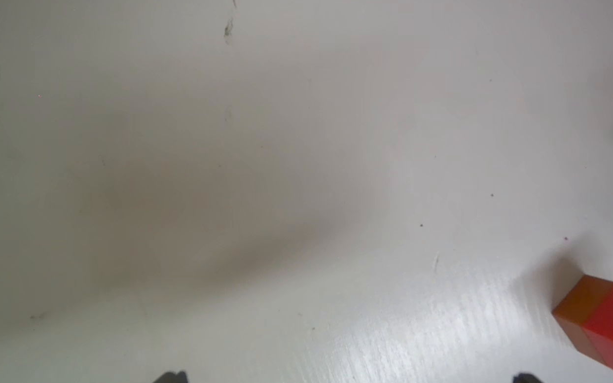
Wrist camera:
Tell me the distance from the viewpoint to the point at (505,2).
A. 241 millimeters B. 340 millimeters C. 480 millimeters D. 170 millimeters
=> D.
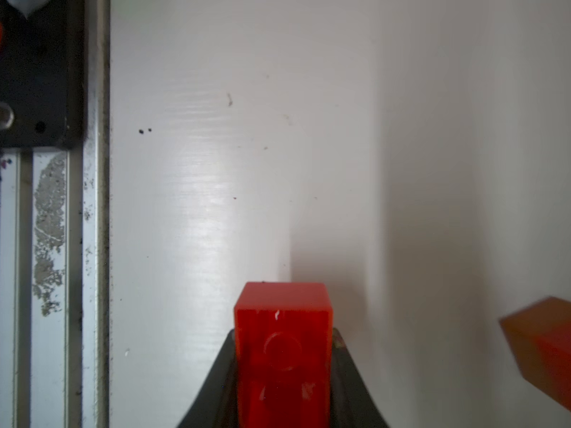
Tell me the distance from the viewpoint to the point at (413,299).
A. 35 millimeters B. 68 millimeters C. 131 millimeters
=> C.
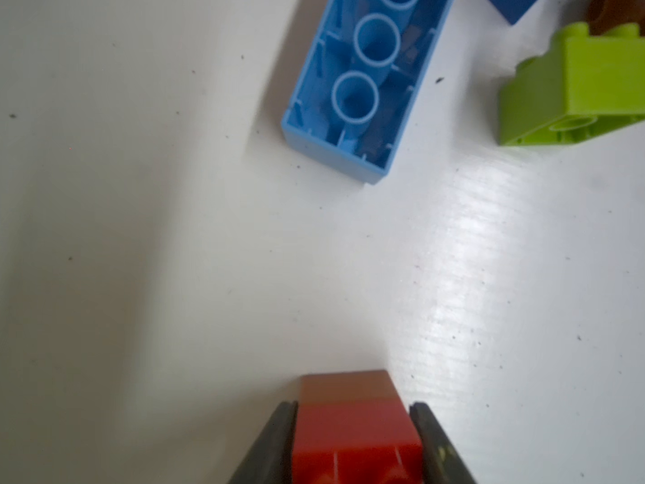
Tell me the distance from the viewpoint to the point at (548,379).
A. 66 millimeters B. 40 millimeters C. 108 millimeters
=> C.
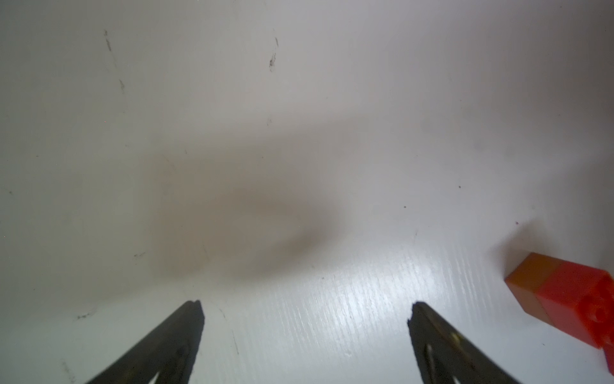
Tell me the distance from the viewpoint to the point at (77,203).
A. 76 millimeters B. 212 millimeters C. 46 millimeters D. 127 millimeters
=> D.
